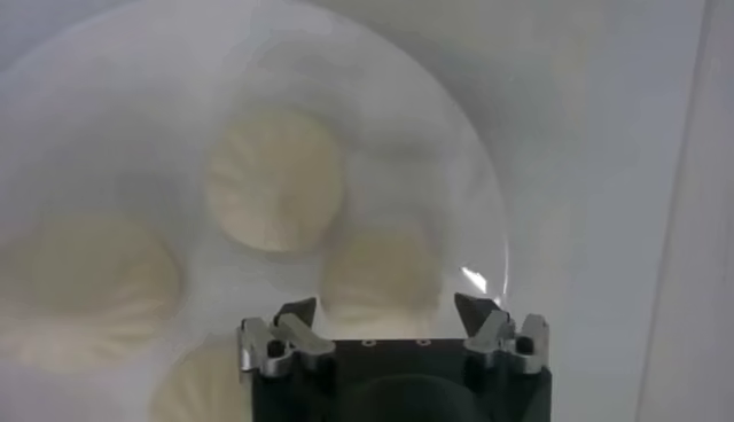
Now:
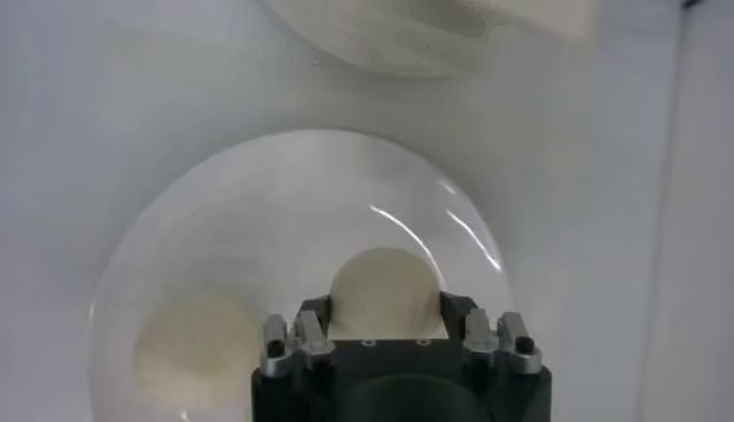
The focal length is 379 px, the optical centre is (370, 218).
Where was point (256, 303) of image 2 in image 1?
[174, 231]
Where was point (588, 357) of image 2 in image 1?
[592, 316]
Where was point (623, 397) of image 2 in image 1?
[627, 363]
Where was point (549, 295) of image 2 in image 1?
[552, 241]
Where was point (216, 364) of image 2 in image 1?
[118, 309]
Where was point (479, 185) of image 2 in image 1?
[473, 97]
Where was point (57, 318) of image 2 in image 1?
out of view
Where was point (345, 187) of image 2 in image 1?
[298, 81]
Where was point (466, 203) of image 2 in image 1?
[456, 112]
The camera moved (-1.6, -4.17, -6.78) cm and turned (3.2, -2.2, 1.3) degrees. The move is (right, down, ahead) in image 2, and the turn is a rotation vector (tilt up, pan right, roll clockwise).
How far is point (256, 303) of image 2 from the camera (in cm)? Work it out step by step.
Same point in image 1: (174, 231)
Lens distortion: small
Without the rotation = (174, 231) rotated by (-3.2, 2.2, -1.3) degrees = (192, 256)
Shift in x = 192 - 256 = -64 px
Pixels from centre = 192 - 370 = -178 px
Depth = (focal length * move right - pixels from centre * move ahead) / shift = (379 * (-1.6) - (-178) * (-6.78)) / (-64) = (-606.4 - 1206.84) / (-64) = -1813.24 / (-64) = 28.3 cm
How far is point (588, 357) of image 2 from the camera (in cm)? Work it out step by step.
Same point in image 1: (592, 316)
Lens distortion: small
Without the rotation = (592, 316) rotated by (-3.2, 2.2, -1.3) degrees = (618, 336)
Shift in x = 618 - 588 = 30 px
Pixels from centre = 618 - 370 = 248 px
Depth = (focal length * move right - pixels from centre * move ahead) / shift = (379 * (-1.6) - 248 * (-6.78)) / 30 = (-606.4 - (-1681.44)) / 30 = 1075.04 / 30 = 35.8 cm
